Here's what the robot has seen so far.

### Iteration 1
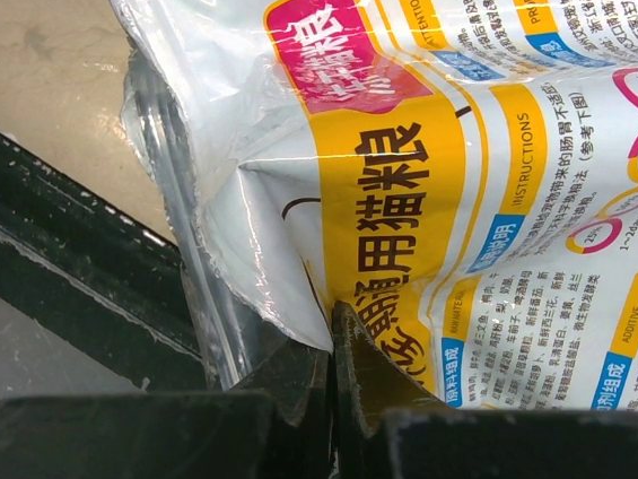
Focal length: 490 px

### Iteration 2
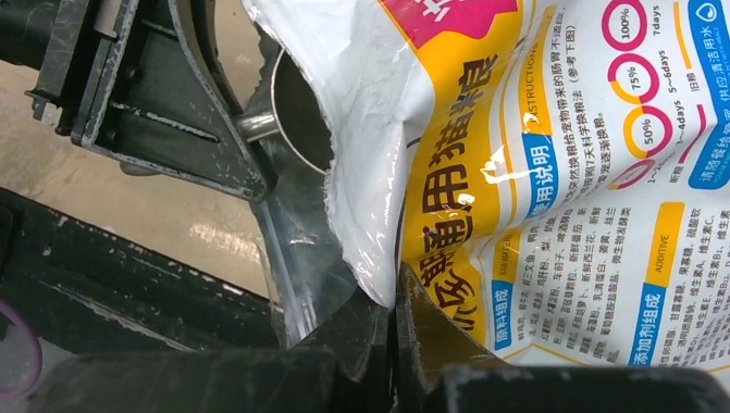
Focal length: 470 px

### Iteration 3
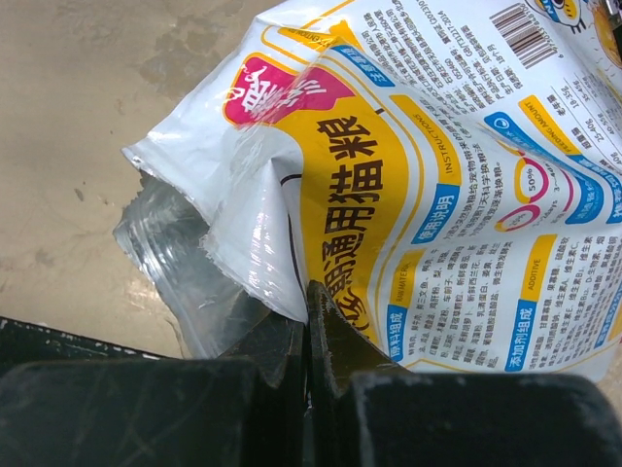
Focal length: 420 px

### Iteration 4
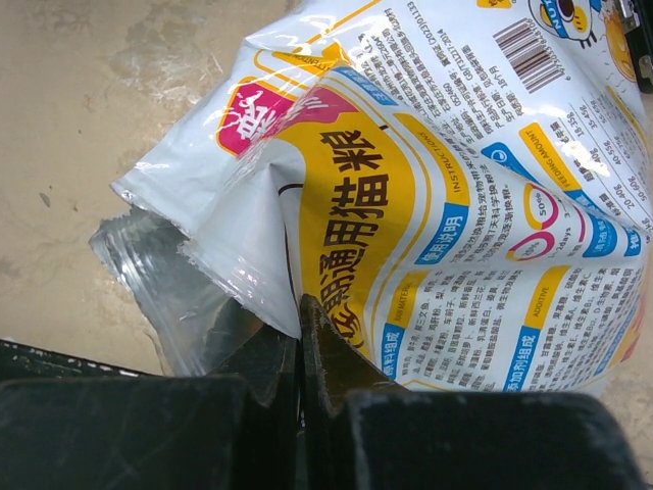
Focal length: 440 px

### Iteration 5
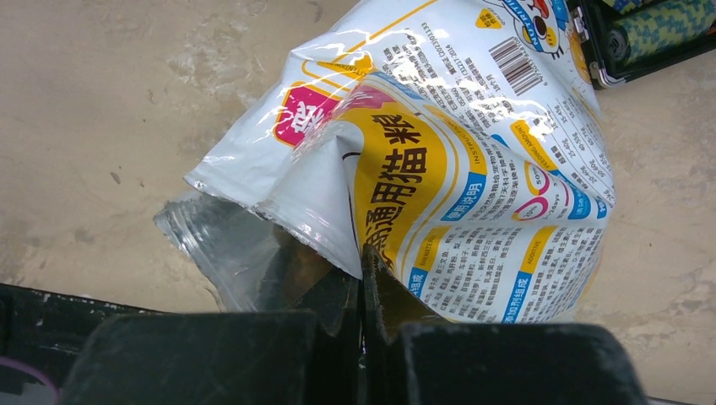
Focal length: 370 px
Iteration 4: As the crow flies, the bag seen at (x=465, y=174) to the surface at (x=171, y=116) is 28.1cm.
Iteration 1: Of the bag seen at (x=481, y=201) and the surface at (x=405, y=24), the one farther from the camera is the surface at (x=405, y=24).
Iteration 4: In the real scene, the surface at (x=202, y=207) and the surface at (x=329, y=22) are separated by 10.1cm, point to point.
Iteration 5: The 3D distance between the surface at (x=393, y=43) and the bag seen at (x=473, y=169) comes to 9.2cm.
